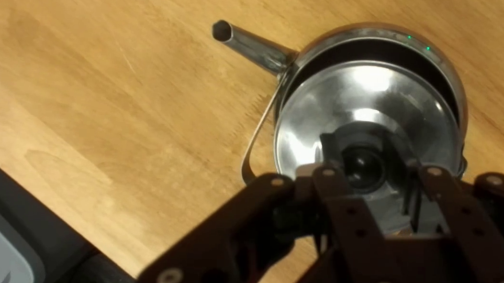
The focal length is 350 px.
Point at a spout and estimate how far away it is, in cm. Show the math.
Position in the image: (268, 54)
Endpoints: (212, 31), (288, 64)
Apparent size = sqrt((288 - 212)^2 + (64 - 31)^2) = 83 px
Physical size: about 4.7 cm
Depth = focal length * physical size / apparent size = 350 * 4.7 / 83 = 19.8 cm
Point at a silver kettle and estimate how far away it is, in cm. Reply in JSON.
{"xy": [368, 103], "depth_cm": 17.6}
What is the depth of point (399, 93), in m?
0.173
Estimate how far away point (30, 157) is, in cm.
33.1
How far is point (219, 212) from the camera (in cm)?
10.3
